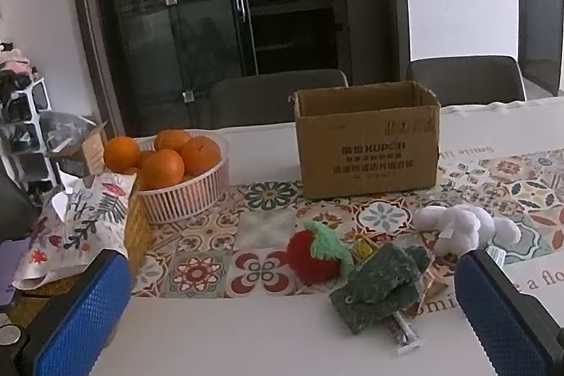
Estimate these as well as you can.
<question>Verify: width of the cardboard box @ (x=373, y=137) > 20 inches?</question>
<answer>Nope</answer>
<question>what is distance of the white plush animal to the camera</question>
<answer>18.0 inches</answer>
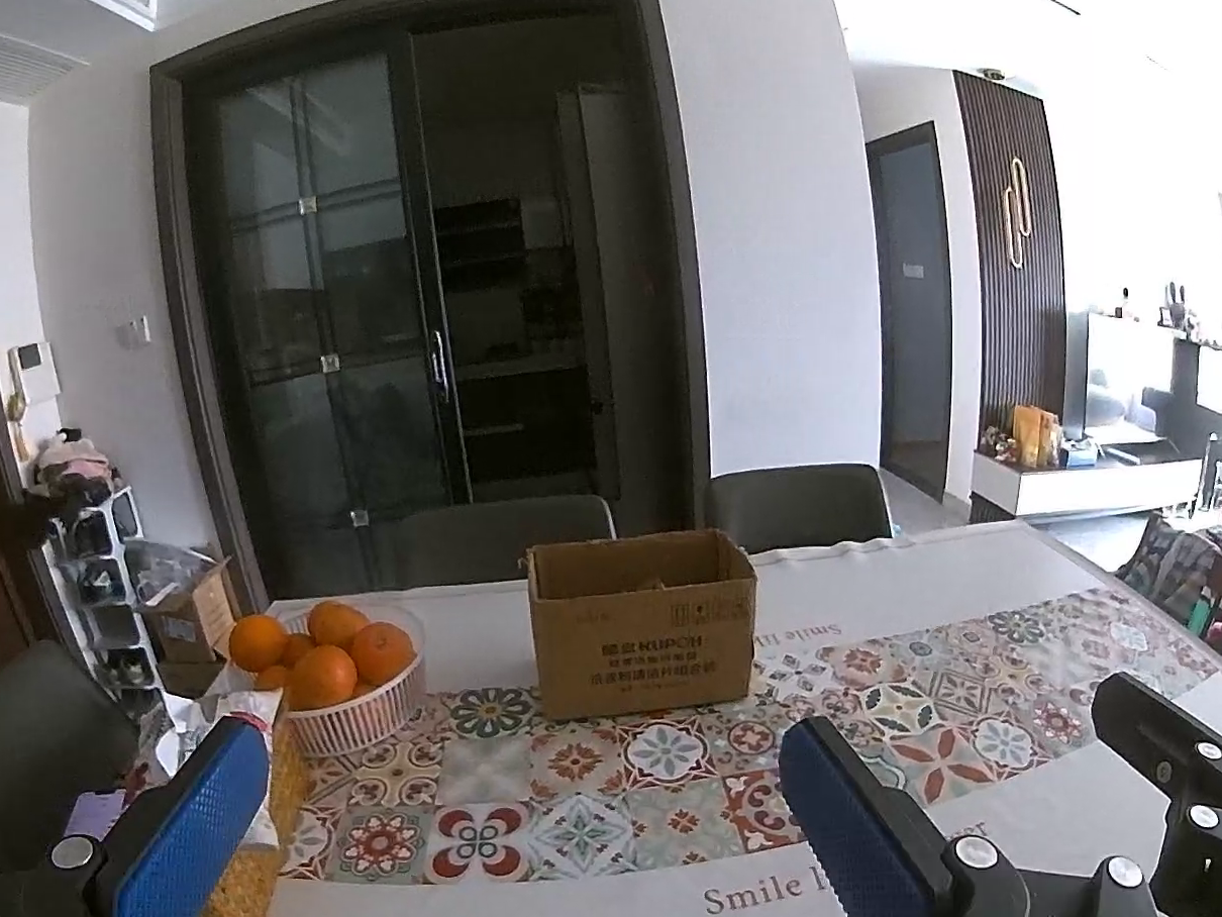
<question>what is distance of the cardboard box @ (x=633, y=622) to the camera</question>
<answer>23.8 inches</answer>
